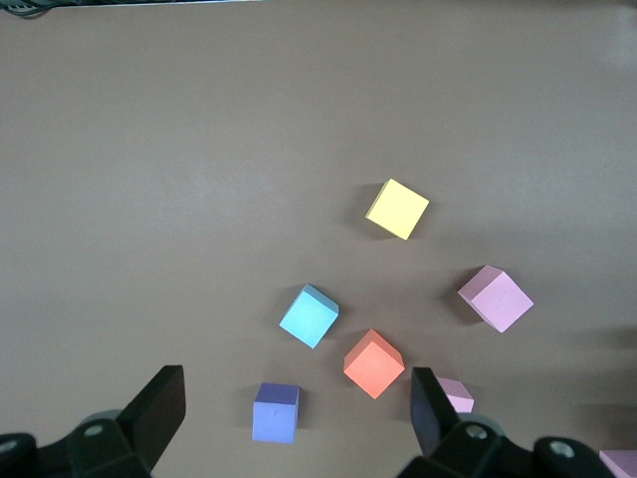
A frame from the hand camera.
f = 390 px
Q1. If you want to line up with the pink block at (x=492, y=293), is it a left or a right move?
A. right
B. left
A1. A. right

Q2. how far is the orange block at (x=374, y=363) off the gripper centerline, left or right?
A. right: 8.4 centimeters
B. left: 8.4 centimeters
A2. A. right: 8.4 centimeters

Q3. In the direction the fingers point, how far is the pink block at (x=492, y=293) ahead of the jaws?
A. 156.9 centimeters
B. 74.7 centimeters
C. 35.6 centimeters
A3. C. 35.6 centimeters

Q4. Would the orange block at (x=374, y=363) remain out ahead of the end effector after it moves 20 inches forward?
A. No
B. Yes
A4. A. No

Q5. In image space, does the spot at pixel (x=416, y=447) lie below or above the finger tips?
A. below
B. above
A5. A. below

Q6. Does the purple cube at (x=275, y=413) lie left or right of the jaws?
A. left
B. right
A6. A. left

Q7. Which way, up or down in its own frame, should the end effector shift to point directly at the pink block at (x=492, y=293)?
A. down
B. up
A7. A. down

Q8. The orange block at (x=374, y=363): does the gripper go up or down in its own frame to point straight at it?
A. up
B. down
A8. B. down

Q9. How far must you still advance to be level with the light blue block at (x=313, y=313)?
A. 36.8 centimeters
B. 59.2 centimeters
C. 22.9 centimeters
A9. A. 36.8 centimeters

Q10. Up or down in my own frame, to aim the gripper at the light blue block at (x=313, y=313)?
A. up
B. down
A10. B. down

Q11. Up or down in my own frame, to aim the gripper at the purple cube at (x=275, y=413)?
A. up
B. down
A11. B. down

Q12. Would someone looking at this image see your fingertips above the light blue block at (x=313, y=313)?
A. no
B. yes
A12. A. no

